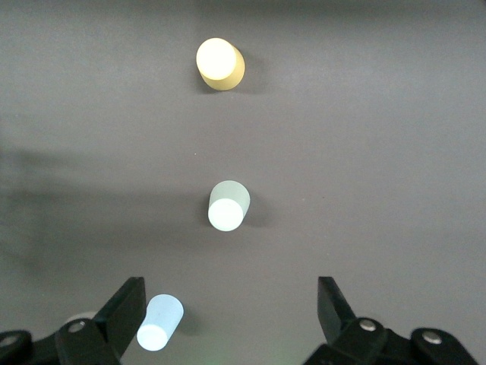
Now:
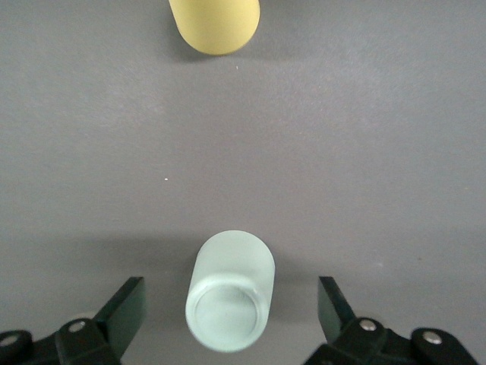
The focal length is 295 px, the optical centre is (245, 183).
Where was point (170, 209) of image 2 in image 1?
[196, 169]
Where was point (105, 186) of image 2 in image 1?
[162, 156]
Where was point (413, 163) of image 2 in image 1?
[321, 151]
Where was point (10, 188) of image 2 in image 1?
[112, 155]
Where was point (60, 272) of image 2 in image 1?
[138, 199]
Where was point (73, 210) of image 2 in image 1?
[145, 168]
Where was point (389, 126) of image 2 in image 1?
[310, 131]
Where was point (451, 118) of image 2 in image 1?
[343, 128]
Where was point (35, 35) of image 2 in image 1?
[125, 75]
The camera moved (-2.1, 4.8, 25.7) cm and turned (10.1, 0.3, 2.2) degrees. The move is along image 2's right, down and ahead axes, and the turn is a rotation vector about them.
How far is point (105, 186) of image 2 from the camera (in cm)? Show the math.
Match in image 1: (162, 156)
Lens distortion: small
With the camera's turn undone = (162, 156) rotated by (-10.1, -0.3, -2.2) degrees = (160, 211)
Shift in x = 160 - 105 = 55 px
Pixels from centre = 160 - 245 = -85 px
Depth = (focal length × move right - pixels from centre × move ahead) / shift = (295 × (-2.1) - (-85) × 25.7) / 55 = (-619.5 - (-2184.5)) / 55 = 1565 / 55 = 28.5 cm
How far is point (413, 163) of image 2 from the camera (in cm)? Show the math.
Match in image 1: (321, 151)
Lens distortion: small
With the camera's turn undone = (321, 151) rotated by (-10.1, -0.3, -2.2) degrees = (319, 200)
Shift in x = 319 - 413 = -94 px
Pixels from centre = 319 - 245 = 74 px
Depth = (focal length × move right - pixels from centre × move ahead) / shift = (295 × (-2.1) - 74 × 25.7) / (-94) = (-619.5 - 1901.8) / (-94) = -2521.3 / (-94) = 26.8 cm
